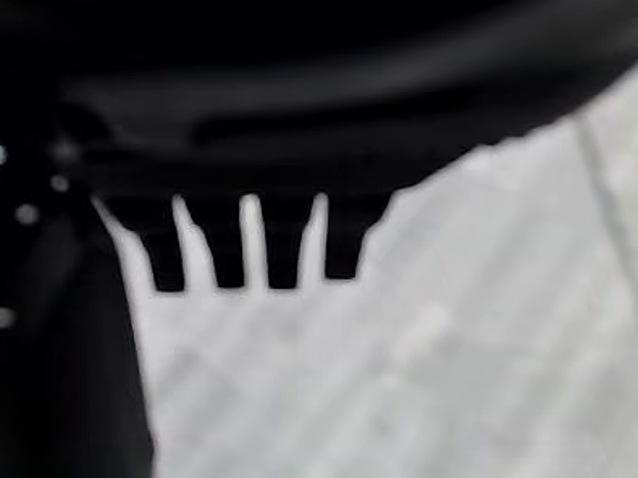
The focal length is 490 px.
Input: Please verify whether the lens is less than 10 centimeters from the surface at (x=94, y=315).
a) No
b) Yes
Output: b
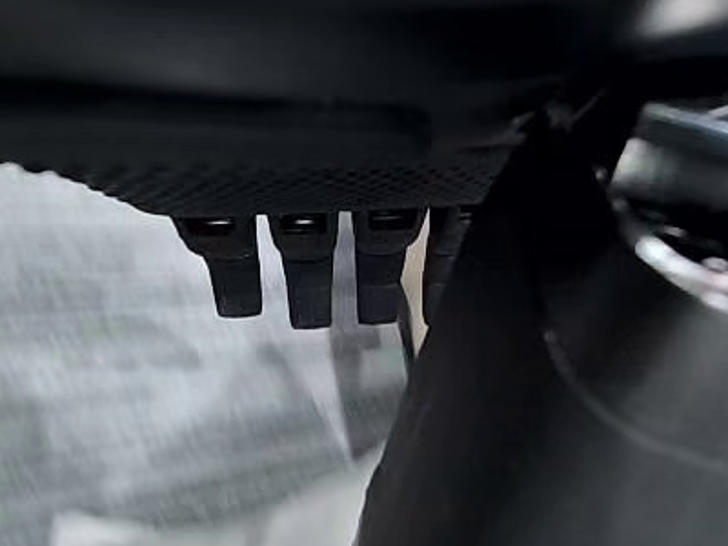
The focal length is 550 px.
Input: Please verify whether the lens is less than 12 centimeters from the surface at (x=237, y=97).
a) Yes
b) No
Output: a
